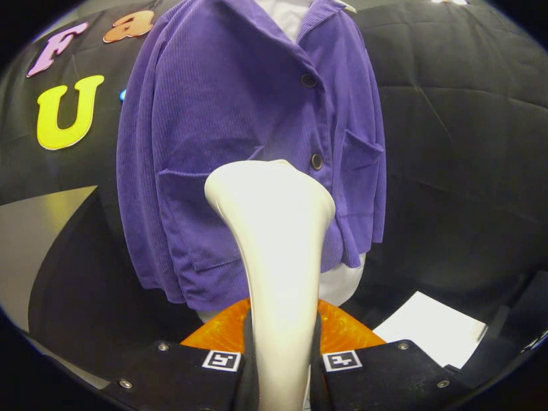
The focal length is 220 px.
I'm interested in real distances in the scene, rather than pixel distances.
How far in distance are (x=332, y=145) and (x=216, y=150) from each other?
5.79 inches

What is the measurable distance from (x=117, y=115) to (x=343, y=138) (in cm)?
78.1

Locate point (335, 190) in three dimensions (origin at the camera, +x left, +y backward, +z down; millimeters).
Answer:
(-80, -278, -23)

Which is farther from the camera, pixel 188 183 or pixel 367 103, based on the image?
pixel 367 103

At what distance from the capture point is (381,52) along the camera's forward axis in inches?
20.56

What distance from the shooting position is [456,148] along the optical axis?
1.498 feet

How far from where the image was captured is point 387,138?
630 mm

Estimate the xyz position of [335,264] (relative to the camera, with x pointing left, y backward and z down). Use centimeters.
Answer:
(-9.0, -30.5, 10.0)

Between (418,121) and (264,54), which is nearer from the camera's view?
(264,54)

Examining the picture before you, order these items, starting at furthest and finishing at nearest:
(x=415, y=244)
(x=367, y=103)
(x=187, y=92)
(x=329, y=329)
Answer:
(x=415, y=244) > (x=367, y=103) > (x=187, y=92) > (x=329, y=329)

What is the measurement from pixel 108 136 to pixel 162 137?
65.0cm

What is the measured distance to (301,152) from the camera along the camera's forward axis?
0.833ft

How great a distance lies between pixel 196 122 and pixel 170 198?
0.324ft

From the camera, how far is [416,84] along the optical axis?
1.585 ft

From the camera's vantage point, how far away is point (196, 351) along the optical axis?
6.4 cm

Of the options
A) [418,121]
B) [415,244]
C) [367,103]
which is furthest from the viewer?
[415,244]

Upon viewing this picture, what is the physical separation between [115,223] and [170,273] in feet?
2.107

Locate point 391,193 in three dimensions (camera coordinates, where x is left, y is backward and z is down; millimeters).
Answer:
(-405, -682, -48)

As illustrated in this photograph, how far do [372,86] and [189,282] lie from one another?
0.436m

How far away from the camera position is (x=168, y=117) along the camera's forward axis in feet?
0.639

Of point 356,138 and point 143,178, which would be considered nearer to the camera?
point 143,178

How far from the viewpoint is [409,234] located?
0.662 meters

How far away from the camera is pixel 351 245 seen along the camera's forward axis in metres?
0.297
